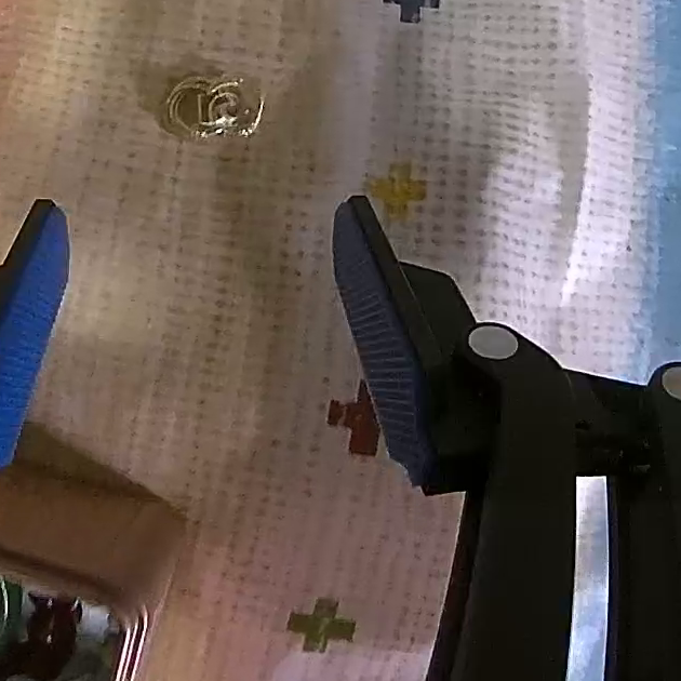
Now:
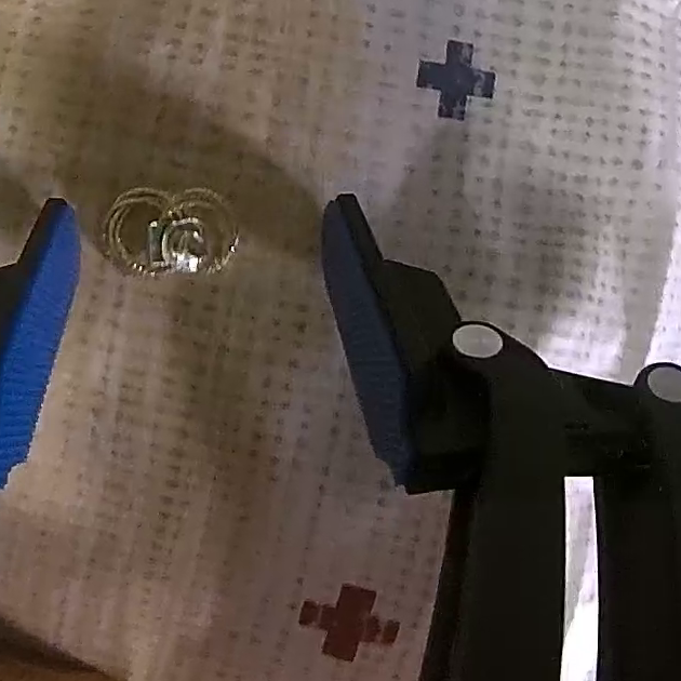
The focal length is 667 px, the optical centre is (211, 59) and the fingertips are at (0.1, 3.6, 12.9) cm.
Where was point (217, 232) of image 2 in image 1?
[246, 104]
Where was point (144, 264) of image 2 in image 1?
[197, 126]
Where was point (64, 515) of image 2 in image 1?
[136, 338]
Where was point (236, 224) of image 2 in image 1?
[260, 98]
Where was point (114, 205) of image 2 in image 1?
[172, 92]
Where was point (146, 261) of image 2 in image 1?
[198, 123]
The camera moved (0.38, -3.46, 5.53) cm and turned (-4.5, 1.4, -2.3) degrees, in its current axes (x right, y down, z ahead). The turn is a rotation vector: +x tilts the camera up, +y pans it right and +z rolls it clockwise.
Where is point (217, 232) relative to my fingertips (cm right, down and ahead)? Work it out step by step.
Same point in image 1: (246, 104)
Lens distortion: small
With the camera's turn undone = (246, 104) rotated by (4.5, -1.4, 2.3) degrees = (229, 53)
Shift in y = 53 - 232 = -179 px
Pixels from centre = 53 - 59 = -6 px
Depth = (focal length * move down - pixels from centre * move ahead) / shift = (667 * (-3.46) - (-6) * 5.53) / (-179) = (-2307.82 - (-33.18)) / (-179) = -2274.64 / (-179) = 12.7 cm
Right of the camera = (x - centre x) * depth / focal length = (217 - 211) * 12.7 / 667 = 0.1 cm
Down from the camera = (y - centre y) * depth / focal length = (232 - 59) * 12.7 / 667 = 3.3 cm
Offset = (right, down, depth) - fingertips = (0.1, 3.3, 12.7) - (0.1, 3.6, 12.9) = (0.0, -0.3, -0.2) cm
Between the fingers? yes
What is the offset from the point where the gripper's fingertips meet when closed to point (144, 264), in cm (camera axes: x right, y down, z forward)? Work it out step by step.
Same point in image 1: (197, 126)
Lens distortion: small
With the camera's turn undone = (197, 126) rotated by (4.5, -1.4, 2.3) degrees = (179, 72)
Shift in y = 72 - 264 = -192 px
Pixels from centre = 72 - 59 = 13 px
Depth = (focal length * move down - pixels from centre * move ahead) / shift = (667 * (-3.46) - 13 * 5.53) / (-192) = (-2307.82 - 71.89) / (-192) = -2379.71 / (-192) = 12.4 cm
Right of the camera ≈ -1.3 cm
Down from the camera ≈ 4.0 cm
Offset = (right, down, depth) - fingertips = (-1.3, 4.0, 12.4) - (0.1, 3.6, 12.9) = (-1.4, 0.4, -0.5) cm
Between the fingers? yes
